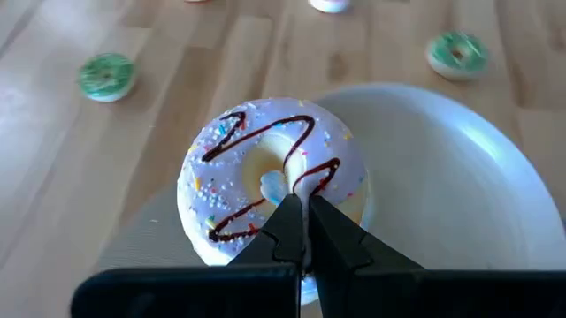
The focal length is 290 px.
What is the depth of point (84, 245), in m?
0.206
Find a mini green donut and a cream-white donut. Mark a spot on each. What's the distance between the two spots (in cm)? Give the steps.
Mini green donut: pixel (107, 73), depth ≈ 25.0 cm
Cream-white donut: pixel (274, 133), depth ≈ 11.8 cm
Difference across the image ≈ 16.6 cm
Depth difference = 25.0 - 11.8 = 13.2 cm
Straight-line distance = √(difference across the image² + depth difference²) = √(16.6² + 13.2²) = 21.2 cm
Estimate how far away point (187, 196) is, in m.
0.111
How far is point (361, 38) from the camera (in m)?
0.287
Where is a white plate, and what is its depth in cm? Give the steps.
Pixel: (464, 215)
Edge pixels: (376, 208), (520, 152)
Apparent span = √((520 - 376)² + (208 - 152)²) = 155 px
Real span ≈ 10.5 cm
Distance = focal length · real span / apparent span = 290 · 10.5 / 155 = 19.6 cm
